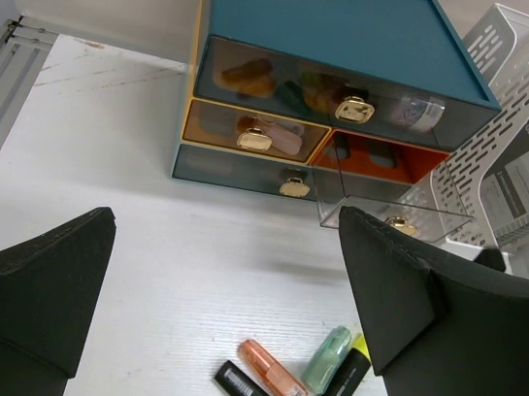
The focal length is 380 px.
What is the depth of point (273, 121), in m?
0.42
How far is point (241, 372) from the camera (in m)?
0.39
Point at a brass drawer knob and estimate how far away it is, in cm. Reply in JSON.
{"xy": [295, 187], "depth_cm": 50.2}
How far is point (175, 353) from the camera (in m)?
0.39
